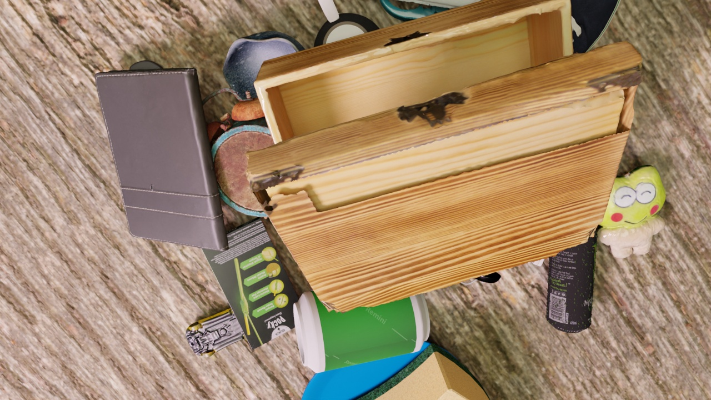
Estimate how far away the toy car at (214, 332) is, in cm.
67.9
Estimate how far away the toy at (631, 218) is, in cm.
61.8
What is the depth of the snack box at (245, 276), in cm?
65.2
